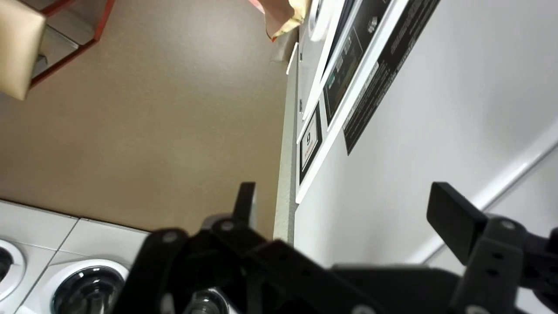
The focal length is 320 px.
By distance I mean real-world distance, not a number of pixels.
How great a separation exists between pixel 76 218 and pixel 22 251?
385 millimetres

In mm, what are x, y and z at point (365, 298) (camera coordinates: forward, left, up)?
(73, -19, -32)

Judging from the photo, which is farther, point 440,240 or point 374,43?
point 374,43

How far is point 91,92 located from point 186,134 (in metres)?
0.54

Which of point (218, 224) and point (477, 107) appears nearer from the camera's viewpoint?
point (218, 224)

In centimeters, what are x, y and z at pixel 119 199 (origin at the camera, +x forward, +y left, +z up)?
(234.6, 118.8, -30.2)

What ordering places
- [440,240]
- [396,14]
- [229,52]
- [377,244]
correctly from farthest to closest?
[229,52], [396,14], [377,244], [440,240]

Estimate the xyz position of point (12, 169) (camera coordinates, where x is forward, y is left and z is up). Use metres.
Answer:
(2.198, 1.845, -0.082)

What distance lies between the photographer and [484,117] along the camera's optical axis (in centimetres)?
19.8

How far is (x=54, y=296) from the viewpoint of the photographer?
200.6 centimetres

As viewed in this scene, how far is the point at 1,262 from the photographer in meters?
2.09

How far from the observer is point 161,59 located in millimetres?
1614

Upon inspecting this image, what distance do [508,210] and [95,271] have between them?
2.58 meters

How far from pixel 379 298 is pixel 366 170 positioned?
0.890ft

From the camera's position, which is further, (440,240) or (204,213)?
(204,213)

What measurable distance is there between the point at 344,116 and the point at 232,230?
1.257 ft

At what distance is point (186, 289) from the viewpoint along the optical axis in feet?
0.37

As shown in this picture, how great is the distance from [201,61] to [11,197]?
1954 millimetres

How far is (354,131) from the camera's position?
1.347 feet

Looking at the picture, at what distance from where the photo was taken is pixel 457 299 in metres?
0.07

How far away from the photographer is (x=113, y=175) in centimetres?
218.3

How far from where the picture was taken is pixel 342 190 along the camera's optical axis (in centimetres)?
39.4

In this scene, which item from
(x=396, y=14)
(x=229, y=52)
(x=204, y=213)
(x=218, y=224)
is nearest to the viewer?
(x=218, y=224)
